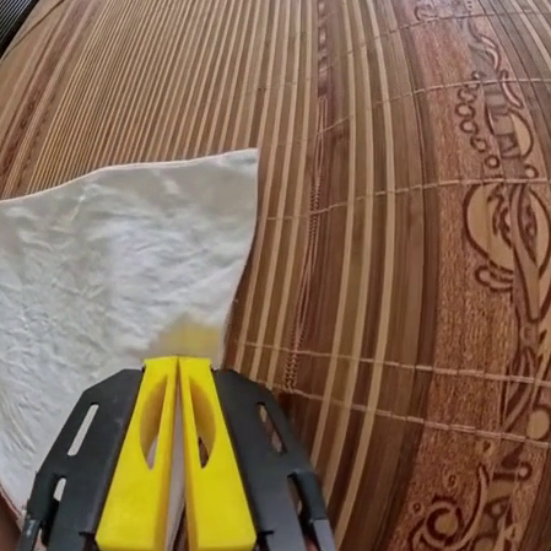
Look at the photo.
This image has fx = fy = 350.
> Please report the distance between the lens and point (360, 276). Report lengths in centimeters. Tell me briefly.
17.2 cm.
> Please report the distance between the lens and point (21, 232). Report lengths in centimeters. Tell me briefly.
33.2 cm.
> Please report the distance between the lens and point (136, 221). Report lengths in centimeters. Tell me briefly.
25.4 cm.
